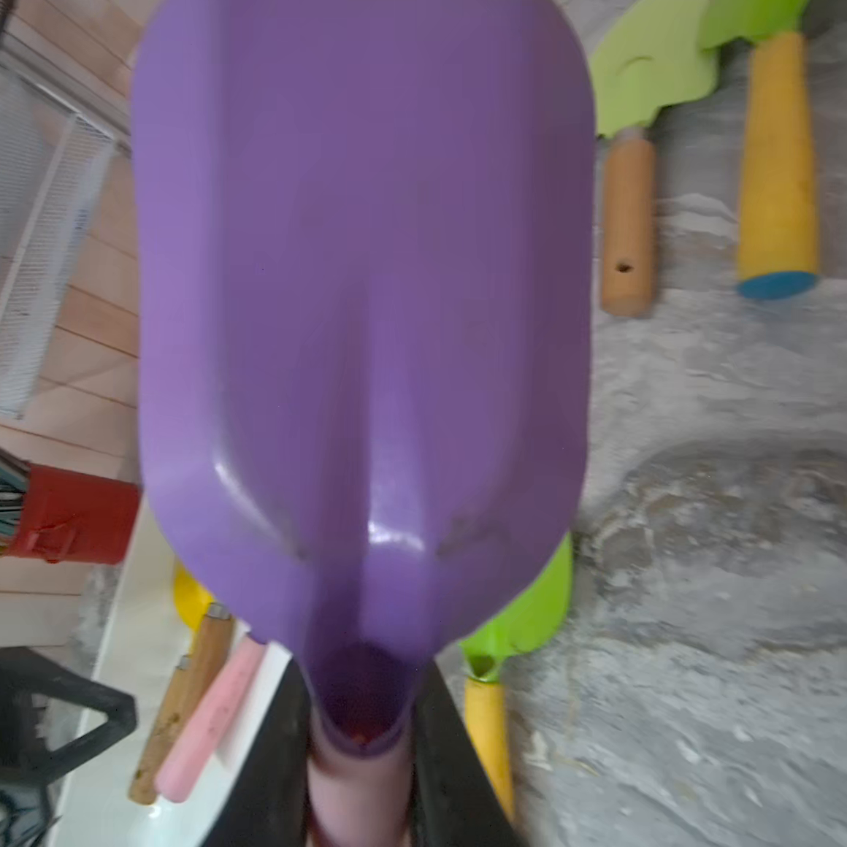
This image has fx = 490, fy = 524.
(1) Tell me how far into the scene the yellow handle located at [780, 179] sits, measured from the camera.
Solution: 7.4 in
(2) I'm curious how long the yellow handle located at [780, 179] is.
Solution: 4.0 in
